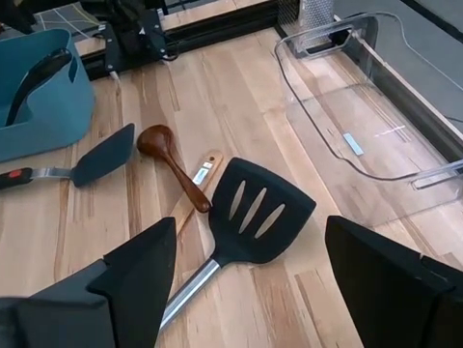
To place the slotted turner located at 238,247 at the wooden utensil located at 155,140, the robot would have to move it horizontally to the left in the image.
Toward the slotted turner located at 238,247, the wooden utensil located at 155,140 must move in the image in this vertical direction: down.
